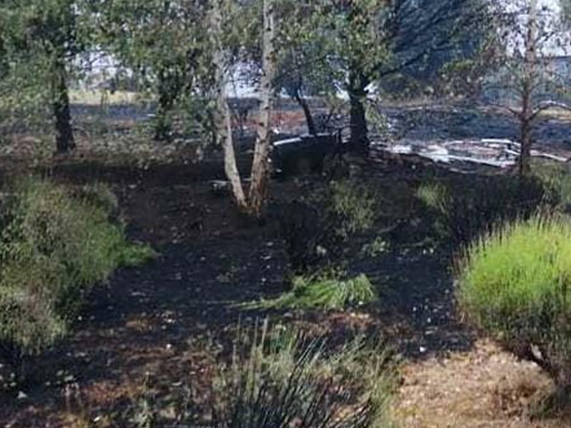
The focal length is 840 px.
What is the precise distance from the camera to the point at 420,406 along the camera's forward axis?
4.52 meters

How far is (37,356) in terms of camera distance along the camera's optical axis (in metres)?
5.46

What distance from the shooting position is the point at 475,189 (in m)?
9.30

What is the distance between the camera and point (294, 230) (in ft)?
24.6

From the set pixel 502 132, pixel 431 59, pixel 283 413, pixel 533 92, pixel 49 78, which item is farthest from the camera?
pixel 502 132

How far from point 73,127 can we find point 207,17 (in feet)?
14.2

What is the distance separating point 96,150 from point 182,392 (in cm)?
731

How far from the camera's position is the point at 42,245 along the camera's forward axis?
6272mm

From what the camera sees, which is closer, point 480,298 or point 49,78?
point 480,298

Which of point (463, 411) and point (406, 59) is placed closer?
point (463, 411)

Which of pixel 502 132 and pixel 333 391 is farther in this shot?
pixel 502 132

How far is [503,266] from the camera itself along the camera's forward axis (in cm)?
406

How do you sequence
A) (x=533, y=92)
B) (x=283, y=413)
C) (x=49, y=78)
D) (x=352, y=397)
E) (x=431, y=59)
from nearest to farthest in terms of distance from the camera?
(x=283, y=413), (x=352, y=397), (x=49, y=78), (x=533, y=92), (x=431, y=59)

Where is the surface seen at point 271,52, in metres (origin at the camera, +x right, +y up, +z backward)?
(-0.14, 1.69, -8.73)

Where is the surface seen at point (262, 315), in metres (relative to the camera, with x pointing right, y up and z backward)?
(-0.16, -0.75, -6.28)

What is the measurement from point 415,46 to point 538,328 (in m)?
9.52

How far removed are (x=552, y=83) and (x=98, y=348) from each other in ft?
23.5

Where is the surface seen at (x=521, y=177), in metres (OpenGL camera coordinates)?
(2.83, 0.44, -9.82)

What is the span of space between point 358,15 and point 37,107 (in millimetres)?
3567

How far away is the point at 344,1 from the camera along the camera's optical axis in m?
9.62

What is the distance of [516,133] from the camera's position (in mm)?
19091

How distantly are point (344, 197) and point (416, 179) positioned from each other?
2542 mm

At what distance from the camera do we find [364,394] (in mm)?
3861
